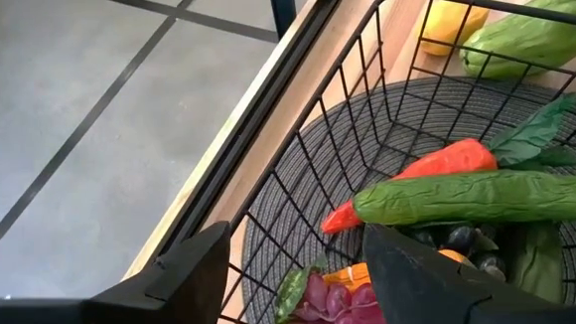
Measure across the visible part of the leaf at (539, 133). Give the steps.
Real size ~ 2.3 cm
Edges: (529, 117), (546, 144)
Size in pixels = sqrt((546 - 529)**2 + (144 - 117)**2) = 32 px
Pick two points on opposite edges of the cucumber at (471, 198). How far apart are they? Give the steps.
Real size ~ 3.3 cm
Edges: (471, 173), (472, 220)
Size in pixels = sqrt((472 - 471)**2 + (220 - 173)**2) = 47 px
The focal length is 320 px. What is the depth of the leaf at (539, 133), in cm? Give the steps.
Distance from the camera = focal length * real size / size in pixels = 320 * 2.3 / 32 = 23.0 cm
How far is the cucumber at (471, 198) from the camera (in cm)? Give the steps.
Distance from the camera = focal length * real size / size in pixels = 320 * 3.3 / 47 = 22.5 cm
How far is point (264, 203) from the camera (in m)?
0.311
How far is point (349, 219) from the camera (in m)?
0.259
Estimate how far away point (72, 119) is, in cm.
162.4
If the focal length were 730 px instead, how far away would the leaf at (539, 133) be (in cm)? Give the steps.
Distance from the camera = focal length * real size / size in pixels = 730 * 2.3 / 32 = 52.5 cm
